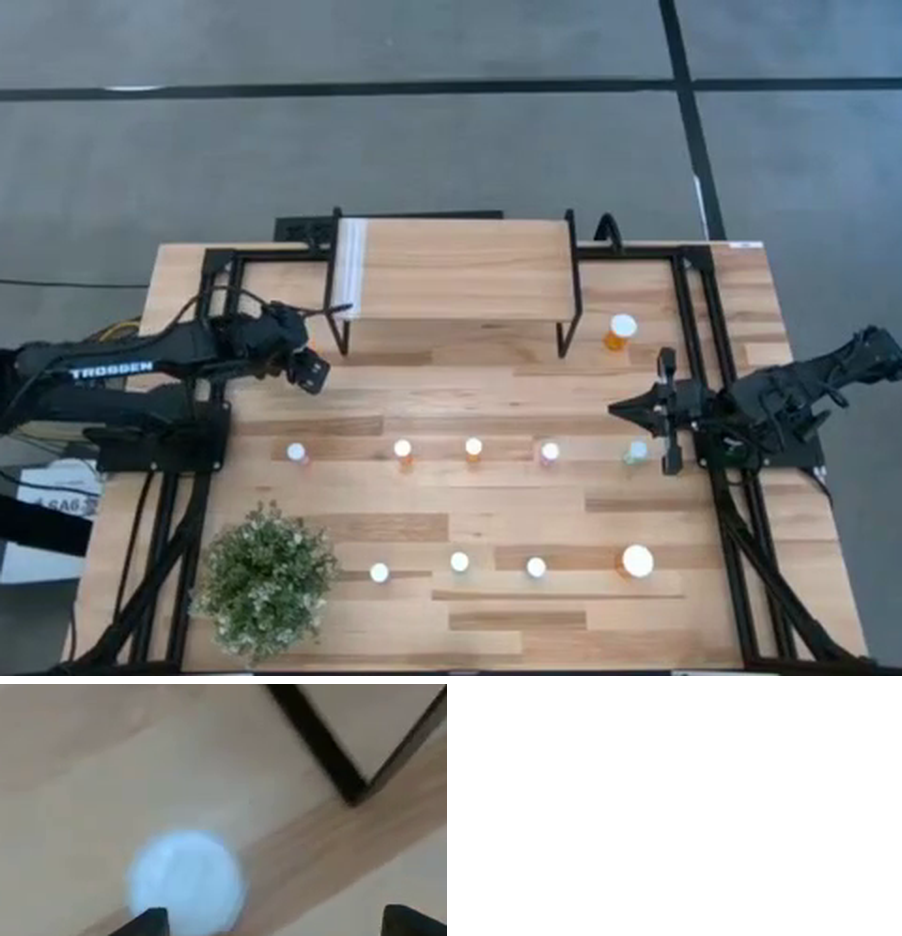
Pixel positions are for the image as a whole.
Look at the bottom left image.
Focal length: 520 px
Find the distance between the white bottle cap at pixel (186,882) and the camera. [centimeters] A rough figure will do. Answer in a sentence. The range from the camera to the white bottle cap at pixel (186,882) is 17 centimeters.
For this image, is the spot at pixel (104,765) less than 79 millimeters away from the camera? no
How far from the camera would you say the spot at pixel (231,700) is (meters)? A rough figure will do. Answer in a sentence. The distance from the camera to the spot at pixel (231,700) is 0.20 meters.
